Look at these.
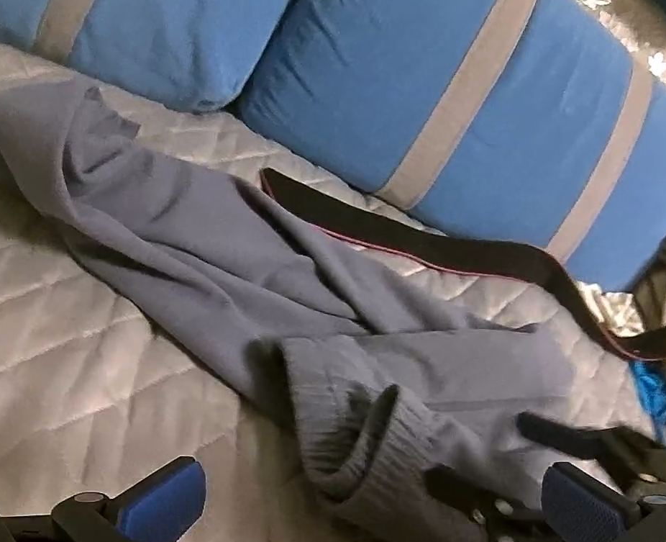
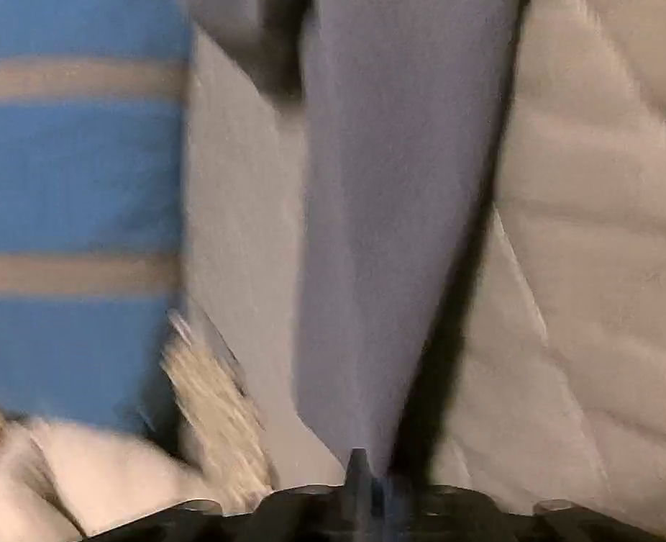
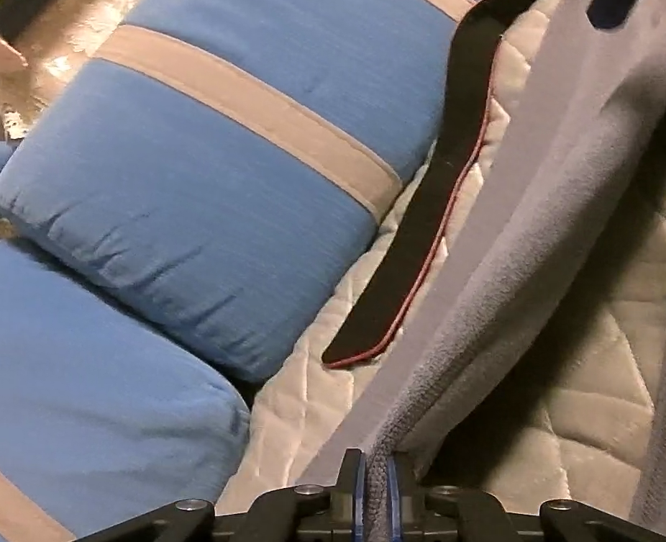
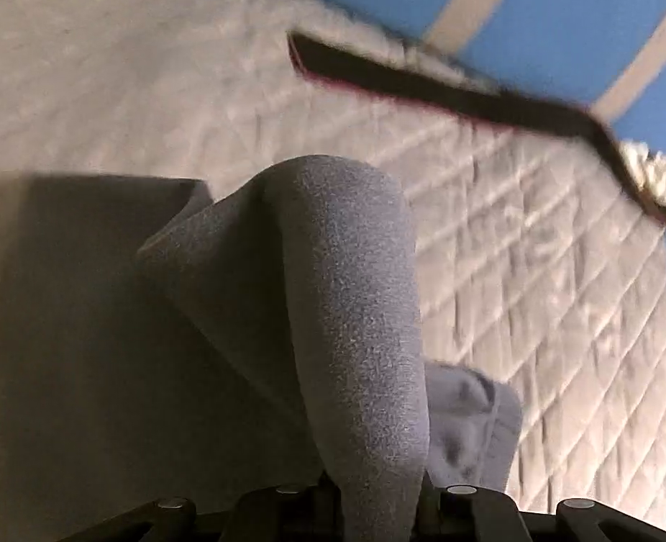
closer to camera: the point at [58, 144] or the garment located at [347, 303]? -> garment located at [347, 303]
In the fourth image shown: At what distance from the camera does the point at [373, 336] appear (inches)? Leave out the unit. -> 4.4
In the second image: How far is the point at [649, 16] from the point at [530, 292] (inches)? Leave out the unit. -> 2.7
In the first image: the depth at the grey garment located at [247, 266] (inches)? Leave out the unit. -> 14.0
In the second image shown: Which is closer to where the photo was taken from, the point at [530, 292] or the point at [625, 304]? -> point at [625, 304]
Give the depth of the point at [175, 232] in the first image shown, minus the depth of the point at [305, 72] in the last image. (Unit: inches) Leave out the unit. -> -5.4
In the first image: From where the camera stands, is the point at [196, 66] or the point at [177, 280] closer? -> point at [177, 280]
